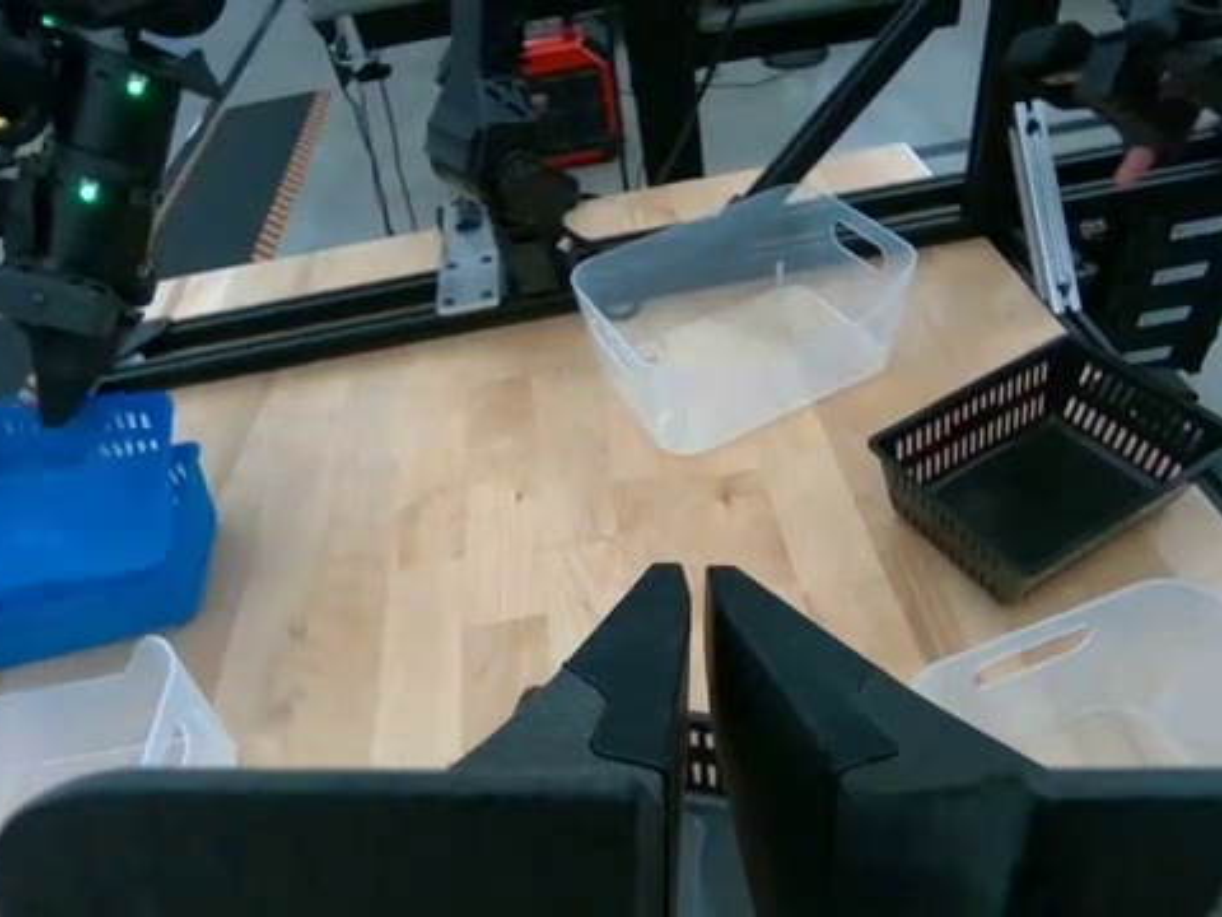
(1) Depth reading at the black basket @ column 1029, row 467 (cm)? Round it.
Solution: About 48 centimeters.
(2) Set the gripper width for the black basket @ column 1029, row 467: how wide is it (cm)? Round it.
Solution: About 15 centimeters.
